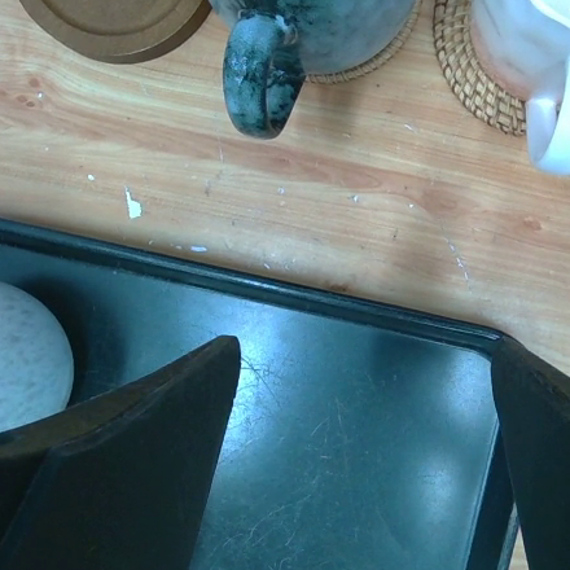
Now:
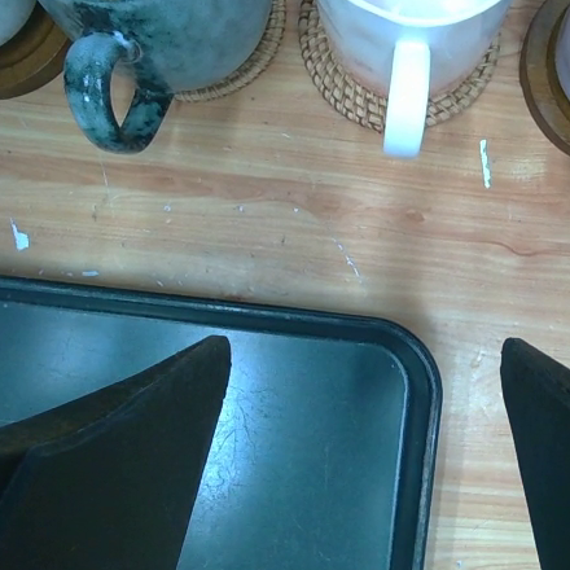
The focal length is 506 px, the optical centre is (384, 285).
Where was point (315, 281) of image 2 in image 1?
[423, 280]
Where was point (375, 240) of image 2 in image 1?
[488, 244]
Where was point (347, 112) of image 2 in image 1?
[476, 109]
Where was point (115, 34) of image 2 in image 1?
[277, 18]
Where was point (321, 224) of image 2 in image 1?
[435, 223]
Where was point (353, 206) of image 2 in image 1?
[469, 207]
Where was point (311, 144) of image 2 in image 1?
[433, 139]
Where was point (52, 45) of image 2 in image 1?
[182, 13]
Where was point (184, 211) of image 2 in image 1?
[297, 195]
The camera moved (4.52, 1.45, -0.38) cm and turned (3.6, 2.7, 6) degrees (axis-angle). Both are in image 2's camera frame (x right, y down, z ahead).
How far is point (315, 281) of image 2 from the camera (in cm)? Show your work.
Match in image 1: (423, 280)
Lens distortion: small
Corrected for the turn = (423, 280) rotated by (-3.6, -2.7, -6) degrees = (400, 309)
Disparity in x = 400 - 315 = 85 px
Pixels from centre = 400 - 384 = 16 px
Depth = (focal length * move right - pixels from centre * move ahead) / disparity = (506 * 4.52 - 16 * (-0.38)) / 85 = (2287.12 - (-6.08)) / 85 = 2293.2 / 85 = 27.0 cm
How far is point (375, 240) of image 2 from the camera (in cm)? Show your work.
Match in image 1: (488, 244)
Lens distortion: small
Corrected for the turn = (488, 244) rotated by (-3.6, -2.7, -6) degrees = (460, 267)
Disparity in x = 460 - 375 = 85 px
Pixels from centre = 460 - 384 = 76 px
Depth = (focal length * move right - pixels from centre * move ahead) / disparity = (506 * 4.52 - 76 * (-0.38)) / 85 = (2287.12 - (-28.88)) / 85 = 2316 / 85 = 27.2 cm
